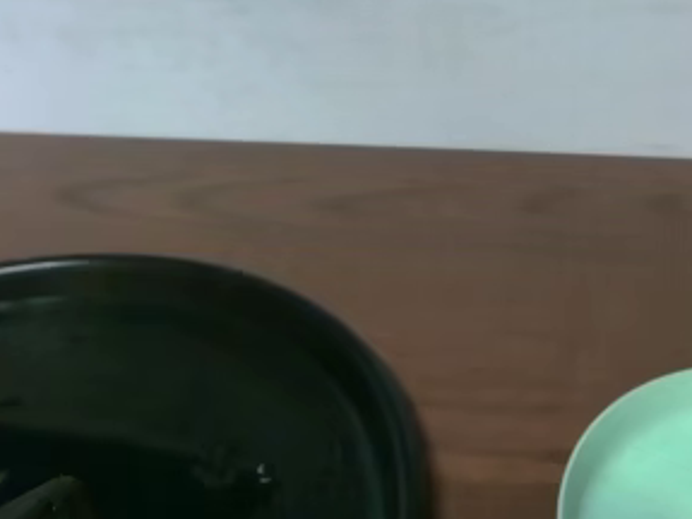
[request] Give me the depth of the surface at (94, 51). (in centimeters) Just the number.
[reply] 65.5
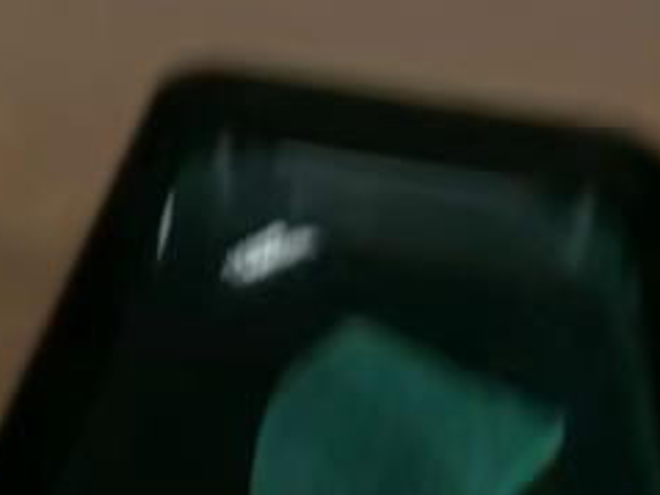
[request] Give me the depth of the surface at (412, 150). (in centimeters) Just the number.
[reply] 34.4
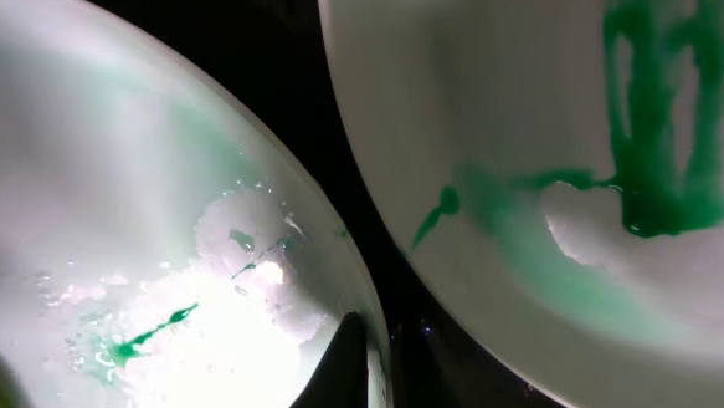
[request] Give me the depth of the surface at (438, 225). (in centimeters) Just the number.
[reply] 8.1
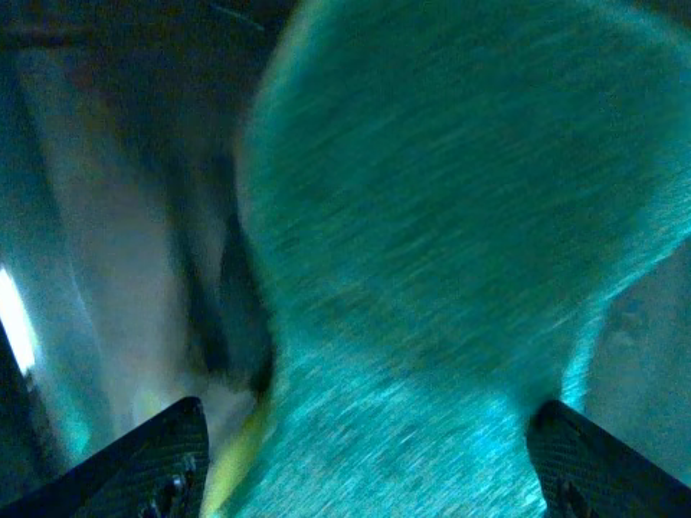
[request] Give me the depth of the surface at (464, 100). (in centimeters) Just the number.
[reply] 8.4
